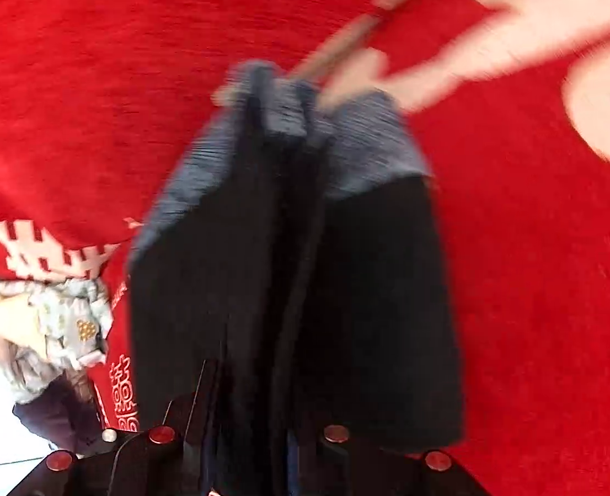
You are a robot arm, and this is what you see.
**Question:** How far does the camera sit from pixel (x=138, y=139)? Answer in a sentence.
**Answer:** Pixel (x=138, y=139) sits 23.4 centimetres from the camera.

**Question:** For this image, determine the depth of pixel (x=62, y=77). Answer in a sentence.
**Answer:** The camera sees pixel (x=62, y=77) at a depth of 15.9 centimetres.

**Question:** What's the camera's distance to pixel (x=31, y=330)? Answer in a sentence.
**Answer:** Pixel (x=31, y=330) sits 61.4 centimetres from the camera.

